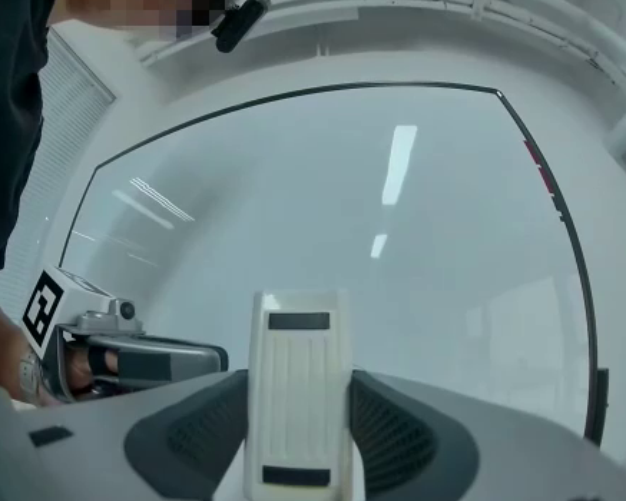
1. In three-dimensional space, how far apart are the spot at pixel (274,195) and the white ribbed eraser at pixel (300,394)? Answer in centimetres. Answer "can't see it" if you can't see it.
30.4
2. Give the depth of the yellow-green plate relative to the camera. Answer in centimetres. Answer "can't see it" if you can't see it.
can't see it
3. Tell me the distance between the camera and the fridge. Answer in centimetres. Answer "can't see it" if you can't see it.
can't see it
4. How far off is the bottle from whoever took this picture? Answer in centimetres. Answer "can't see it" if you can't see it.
can't see it
